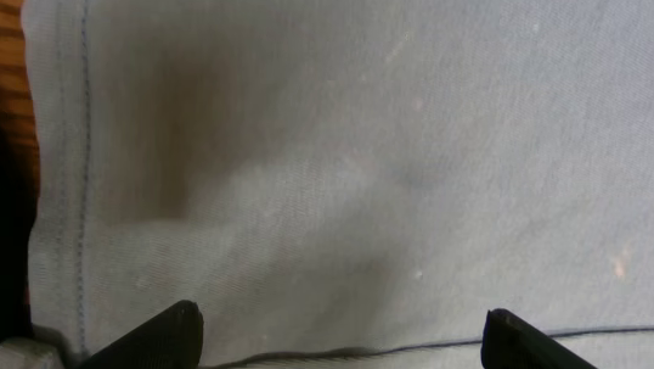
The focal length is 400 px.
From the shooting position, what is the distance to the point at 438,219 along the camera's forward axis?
0.441 ft

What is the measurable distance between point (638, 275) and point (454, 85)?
0.11m

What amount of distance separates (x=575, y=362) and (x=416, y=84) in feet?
0.28

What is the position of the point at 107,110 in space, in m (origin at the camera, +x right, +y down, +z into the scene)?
(-0.063, -0.021, 0.116)

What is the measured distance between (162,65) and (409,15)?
7.4 cm

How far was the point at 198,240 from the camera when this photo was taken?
128 mm

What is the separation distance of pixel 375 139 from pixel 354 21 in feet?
0.12

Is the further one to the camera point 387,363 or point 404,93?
point 387,363

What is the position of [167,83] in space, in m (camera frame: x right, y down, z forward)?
(-0.046, -0.029, 0.115)

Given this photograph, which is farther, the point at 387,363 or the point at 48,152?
the point at 387,363

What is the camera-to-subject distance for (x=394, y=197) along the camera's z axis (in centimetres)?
13.1

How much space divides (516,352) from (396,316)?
0.219 ft

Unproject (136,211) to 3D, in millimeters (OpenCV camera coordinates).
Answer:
(-58, 8, 124)

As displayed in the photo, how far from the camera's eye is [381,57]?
12.0cm

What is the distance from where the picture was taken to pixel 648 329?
15.7 cm

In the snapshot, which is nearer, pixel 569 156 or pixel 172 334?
pixel 172 334

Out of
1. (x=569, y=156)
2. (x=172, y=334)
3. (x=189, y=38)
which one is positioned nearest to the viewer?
(x=172, y=334)

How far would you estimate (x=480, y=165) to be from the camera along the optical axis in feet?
0.43

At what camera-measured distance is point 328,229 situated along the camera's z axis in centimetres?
13.1

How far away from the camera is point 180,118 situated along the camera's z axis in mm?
118

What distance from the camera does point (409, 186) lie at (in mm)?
131

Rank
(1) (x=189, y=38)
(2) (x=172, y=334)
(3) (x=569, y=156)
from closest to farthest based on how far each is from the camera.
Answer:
(2) (x=172, y=334), (1) (x=189, y=38), (3) (x=569, y=156)

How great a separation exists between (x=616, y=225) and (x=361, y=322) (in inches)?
4.04
